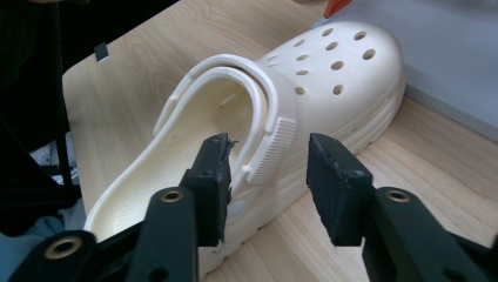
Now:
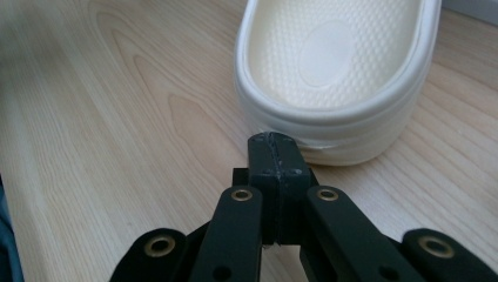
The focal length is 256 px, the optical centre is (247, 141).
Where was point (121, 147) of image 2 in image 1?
hidden
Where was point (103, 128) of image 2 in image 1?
hidden
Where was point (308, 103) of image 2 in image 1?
hidden
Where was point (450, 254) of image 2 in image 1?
on the gripper
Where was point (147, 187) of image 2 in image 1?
hidden
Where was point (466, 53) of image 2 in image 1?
[450, 153]
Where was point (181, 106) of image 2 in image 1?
hidden
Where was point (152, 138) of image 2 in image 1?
hidden
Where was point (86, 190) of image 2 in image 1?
hidden
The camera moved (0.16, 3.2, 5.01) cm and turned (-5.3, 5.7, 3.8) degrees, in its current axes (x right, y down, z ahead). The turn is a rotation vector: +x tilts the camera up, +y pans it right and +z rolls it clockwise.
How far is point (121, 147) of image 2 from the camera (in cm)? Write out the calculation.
Match in image 1: hidden, so can't triangulate
Depth by eye ~ 16.7 cm
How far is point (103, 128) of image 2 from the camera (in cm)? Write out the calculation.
Match in image 1: hidden, so can't triangulate
Depth by eye ~ 17.7 cm
